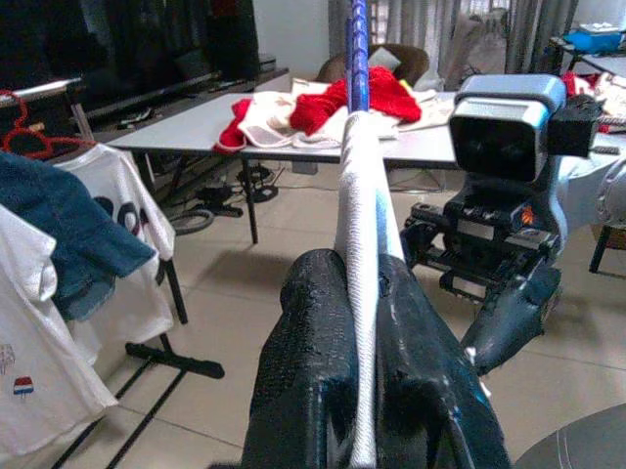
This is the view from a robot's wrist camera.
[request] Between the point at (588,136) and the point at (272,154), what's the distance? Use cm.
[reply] 84.6 centimetres
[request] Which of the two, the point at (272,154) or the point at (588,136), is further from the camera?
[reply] the point at (272,154)
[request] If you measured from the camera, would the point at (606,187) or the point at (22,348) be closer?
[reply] the point at (606,187)
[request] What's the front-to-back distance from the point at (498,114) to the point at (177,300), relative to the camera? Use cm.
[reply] 118.2 centimetres
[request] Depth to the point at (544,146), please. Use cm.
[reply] 18.7 centimetres
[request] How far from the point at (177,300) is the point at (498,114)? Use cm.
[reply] 134.2 centimetres
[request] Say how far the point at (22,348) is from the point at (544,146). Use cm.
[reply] 93.5 centimetres
